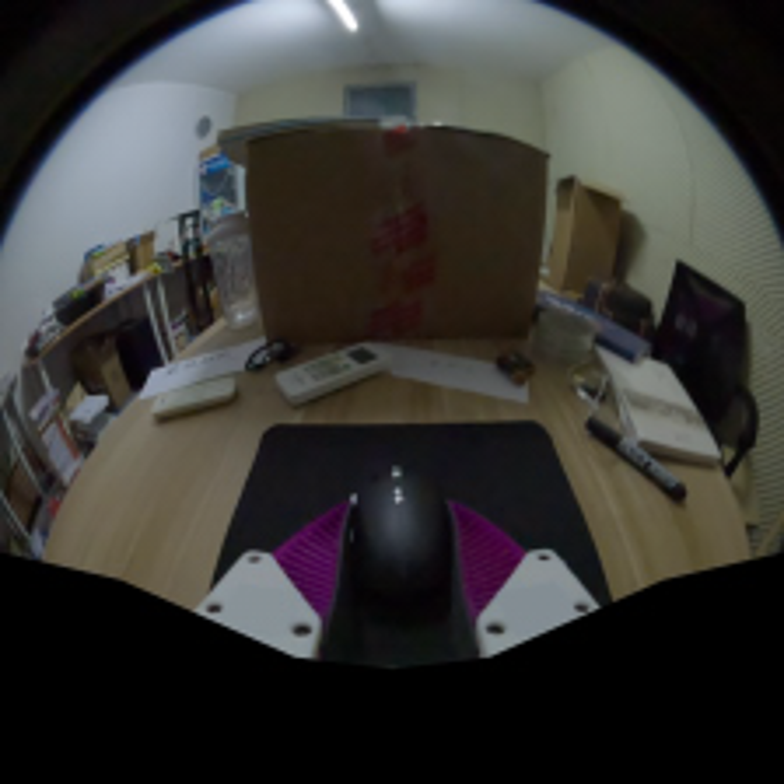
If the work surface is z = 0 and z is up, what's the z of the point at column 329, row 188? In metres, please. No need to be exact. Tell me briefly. Its height is 0.22 m.
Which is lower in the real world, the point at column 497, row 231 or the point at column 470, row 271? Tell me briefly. It's the point at column 470, row 271.
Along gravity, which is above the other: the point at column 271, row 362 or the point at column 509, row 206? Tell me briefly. It's the point at column 509, row 206.
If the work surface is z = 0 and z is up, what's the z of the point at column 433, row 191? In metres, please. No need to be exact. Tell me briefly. Its height is 0.22 m.
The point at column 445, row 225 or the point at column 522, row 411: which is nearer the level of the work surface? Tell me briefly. It's the point at column 522, row 411.
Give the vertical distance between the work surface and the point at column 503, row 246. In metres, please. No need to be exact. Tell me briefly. It's 0.15 m up.
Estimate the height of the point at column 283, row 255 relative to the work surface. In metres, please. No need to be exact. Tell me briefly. Its height is 0.14 m.
